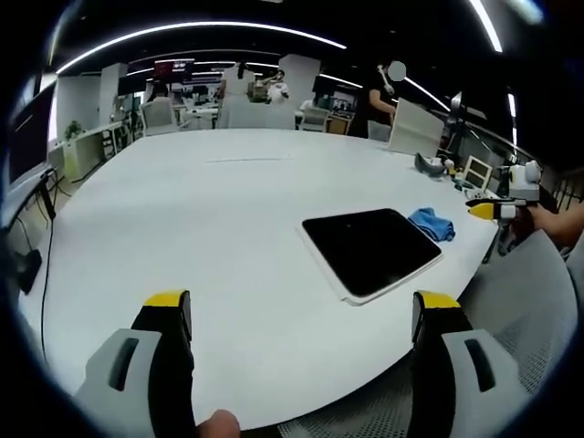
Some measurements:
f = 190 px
Can you tell how far the spot at pixel column 402, row 137 is from the camera (centimeters)? -> ~107.3 cm
What's the depth of the spot at pixel column 300, row 312 in this frame (centimeters)? -> ~19.4 cm
what is distance of the spot at pixel column 368, row 144 to the camera
Measure in centimeters. -> ~117.3 cm
depth from camera for the spot at pixel column 195, row 250
Measure in centimeters. -> ~24.8 cm
distance from camera to the spot at pixel column 211, row 345 (centimeters)? -> ~14.5 cm
How far back from the lens is the spot at pixel column 255, row 250 (centimeters)? -> ~26.8 cm
